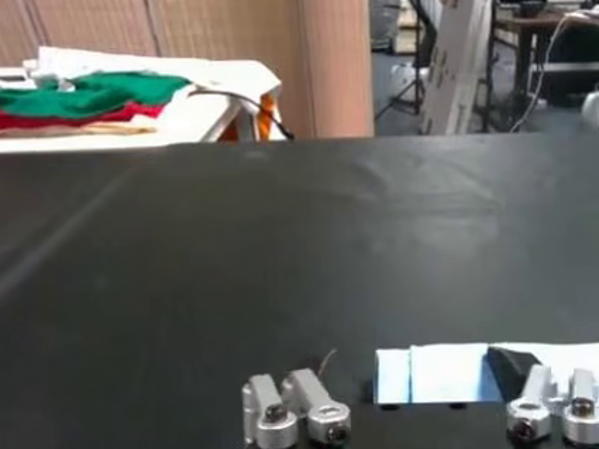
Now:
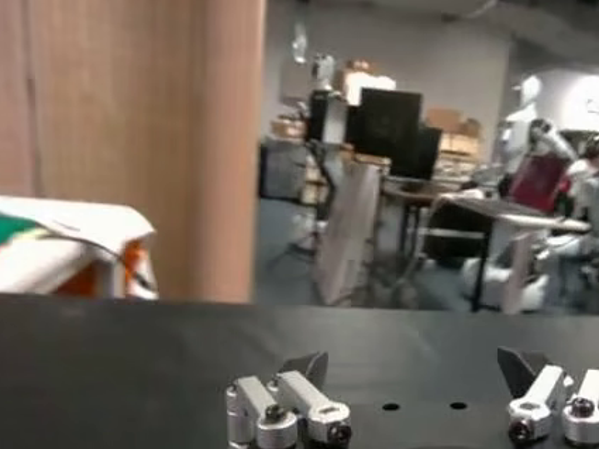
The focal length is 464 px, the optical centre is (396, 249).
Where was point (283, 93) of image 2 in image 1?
out of view
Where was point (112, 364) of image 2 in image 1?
[317, 197]
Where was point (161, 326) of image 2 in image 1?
[345, 161]
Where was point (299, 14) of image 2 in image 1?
out of view
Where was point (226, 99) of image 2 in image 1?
out of view
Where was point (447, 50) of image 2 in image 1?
out of view
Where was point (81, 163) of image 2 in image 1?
[192, 24]
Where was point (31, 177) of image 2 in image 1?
[152, 41]
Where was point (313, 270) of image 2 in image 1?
[419, 121]
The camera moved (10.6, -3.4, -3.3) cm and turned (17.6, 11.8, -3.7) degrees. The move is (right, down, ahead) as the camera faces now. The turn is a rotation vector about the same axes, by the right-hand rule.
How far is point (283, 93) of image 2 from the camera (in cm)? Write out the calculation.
Match in image 1: out of view, so can't triangulate
Depth ≈ 660.9 cm
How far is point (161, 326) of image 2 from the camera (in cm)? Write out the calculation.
Match in image 1: (345, 161)
Lens distortion: small
With the camera's turn undone = (345, 161) rotated by (-17.6, -11.8, 3.7) degrees = (247, 298)
Disparity in x = 247 - 161 = 86 px
Pixels from centre = 247 - 396 = -149 px
Depth = (focal length × move right - pixels from centre × move ahead) / disparity = (464 × 10.6 - (-149) × (-3.3)) / 86 = (4918.4 - 491.7) / 86 = 4426.7 / 86 = 51.5 cm
